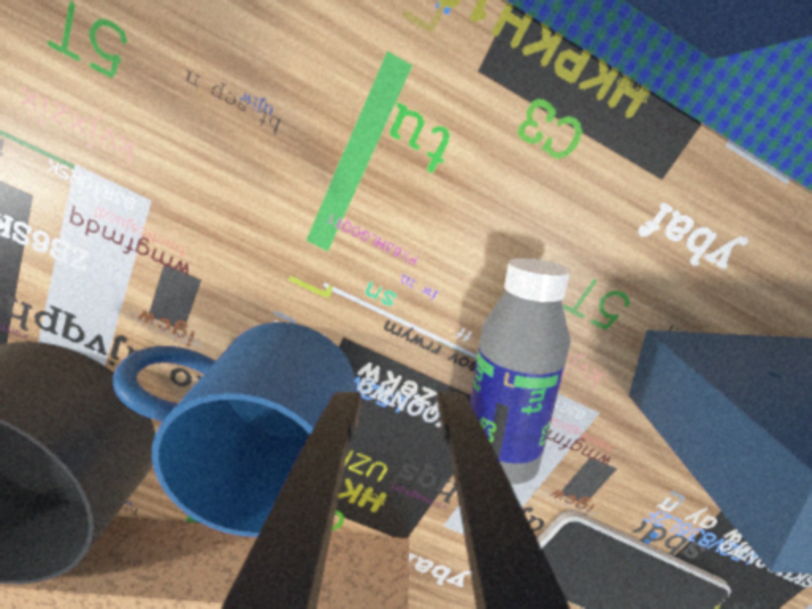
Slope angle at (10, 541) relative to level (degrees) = 90
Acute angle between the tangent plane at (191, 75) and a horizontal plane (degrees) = 0
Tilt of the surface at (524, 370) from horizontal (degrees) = 11
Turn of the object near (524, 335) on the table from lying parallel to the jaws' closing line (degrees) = 86
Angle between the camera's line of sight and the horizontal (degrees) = 68
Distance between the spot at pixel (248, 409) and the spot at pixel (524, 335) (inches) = 7.1
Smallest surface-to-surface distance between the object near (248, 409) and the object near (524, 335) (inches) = 2.7
